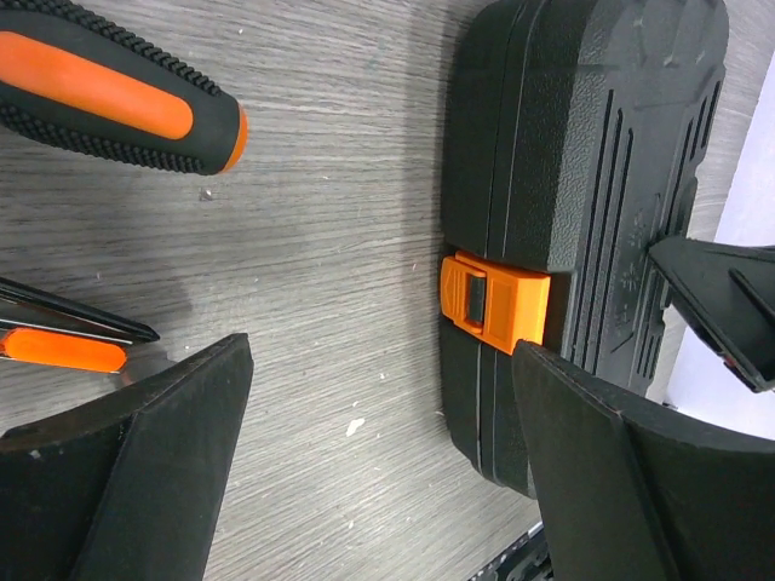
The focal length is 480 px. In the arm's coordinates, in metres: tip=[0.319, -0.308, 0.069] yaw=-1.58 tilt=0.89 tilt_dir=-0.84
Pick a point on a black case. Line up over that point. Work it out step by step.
Black case: at (583, 103)
Going straight down, the gripper lands at: (292, 302)
Offset right in the picture: about 0.078 m
Offset up in the picture: about 0.075 m
Picture right, in the arm's axes = (cos(yaw), sin(yaw)) = (cos(-1.58), sin(-1.58)) = (-0.009, -1.000)
Picture up, in the arm's axes = (-sin(yaw), cos(yaw)) = (1.000, -0.009)
Move = offset right * picture right + offset up * picture up = 0.078 * (-0.009, -1.000) + 0.075 * (1.000, -0.009) = (0.074, -0.079) m
Goal = tip + move = (0.319, -0.308) + (0.074, -0.079) = (0.393, -0.387) m
Length of the move = sqrt(0.074^2 + (-0.079)^2) = 0.108 m
Lined up already (within 0.02 m)? 0.108 >= 0.02, so no
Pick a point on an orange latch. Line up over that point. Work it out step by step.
Orange latch: at (497, 301)
Going straight down, the gripper lands at: (292, 302)
Offset right in the picture: about 0.074 m
Offset up in the picture: about -0.004 m
Picture right, in the arm's axes = (cos(yaw), sin(yaw)) = (cos(-1.58), sin(-1.58)) = (-0.009, -1.000)
Picture up, in the arm's axes = (-sin(yaw), cos(yaw)) = (1.000, -0.009)
Move = offset right * picture right + offset up * picture up = 0.074 * (-0.009, -1.000) + (-0.004) * (1.000, -0.009) = (-0.005, -0.074) m
Goal = tip + move = (0.319, -0.308) + (-0.005, -0.074) = (0.314, -0.382) m
Length of the move = sqrt((-0.005)^2 + (-0.074)^2) = 0.074 m
Lined up already (within 0.02 m)? 0.074 >= 0.02, so no
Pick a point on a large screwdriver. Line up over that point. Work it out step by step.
Large screwdriver: at (87, 87)
Going straight down, the gripper lands at: (292, 302)
Offset right in the picture: about -0.066 m
Offset up in the picture: about 0.072 m
Picture right, in the arm's axes = (cos(yaw), sin(yaw)) = (cos(-1.58), sin(-1.58)) = (-0.009, -1.000)
Picture up, in the arm's axes = (-sin(yaw), cos(yaw)) = (1.000, -0.009)
Move = offset right * picture right + offset up * picture up = -0.066 * (-0.009, -1.000) + 0.072 * (1.000, -0.009) = (0.073, 0.065) m
Goal = tip + move = (0.319, -0.308) + (0.073, 0.065) = (0.392, -0.243) m
Length of the move = sqrt(0.073^2 + 0.065^2) = 0.098 m
Lined up already (within 0.02 m)? 0.098 >= 0.02, so no
